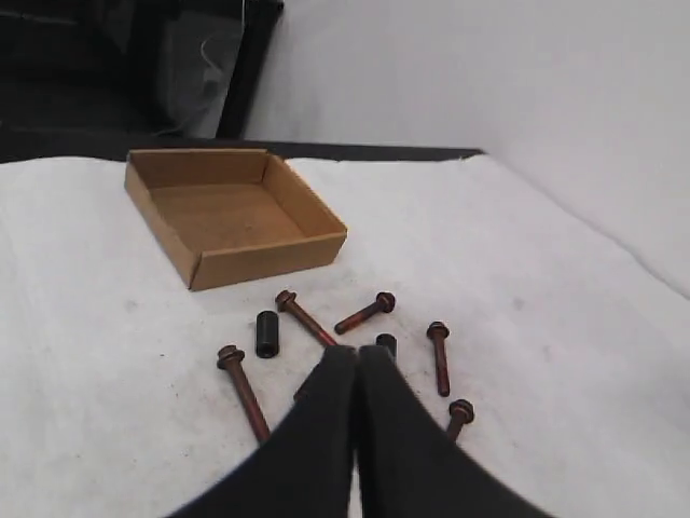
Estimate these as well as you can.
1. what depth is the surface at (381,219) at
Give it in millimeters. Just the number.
637
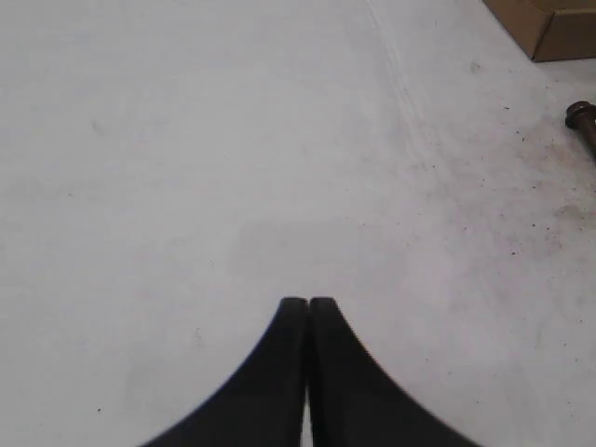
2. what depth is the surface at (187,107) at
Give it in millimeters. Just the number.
328
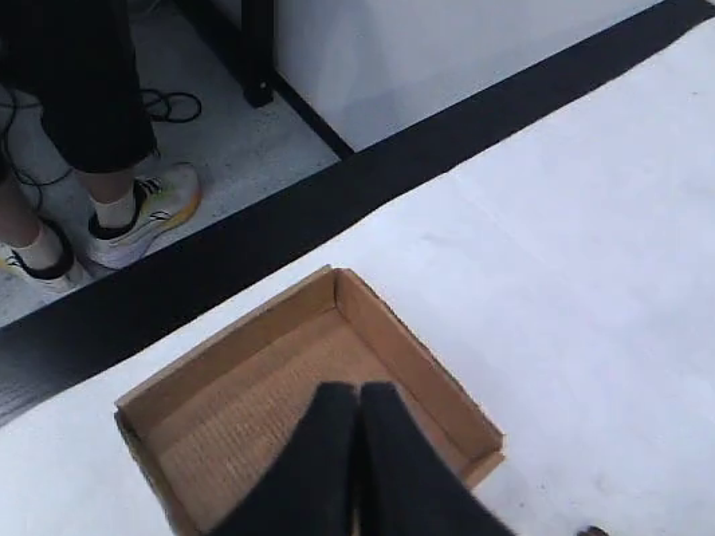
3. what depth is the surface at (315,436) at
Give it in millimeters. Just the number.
94
